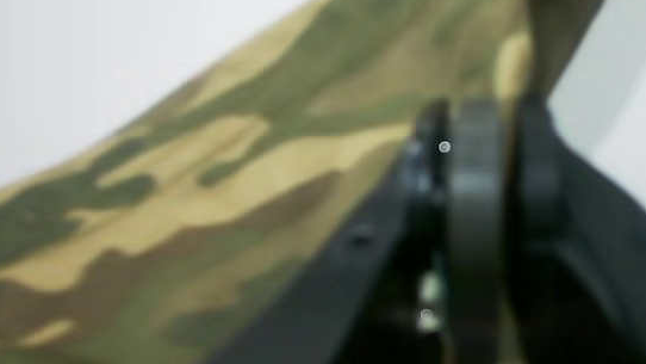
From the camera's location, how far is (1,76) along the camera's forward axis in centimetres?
20.3

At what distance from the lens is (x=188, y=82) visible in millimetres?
165

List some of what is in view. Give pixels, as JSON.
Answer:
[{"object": "T-shirt", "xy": [206, 220]}]

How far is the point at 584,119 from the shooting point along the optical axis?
11.3cm

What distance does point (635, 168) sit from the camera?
0.11 m

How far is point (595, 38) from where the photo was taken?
0.11 m

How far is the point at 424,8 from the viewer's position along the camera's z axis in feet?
0.43

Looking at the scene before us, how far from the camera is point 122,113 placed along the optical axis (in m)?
0.17

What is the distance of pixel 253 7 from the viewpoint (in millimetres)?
162
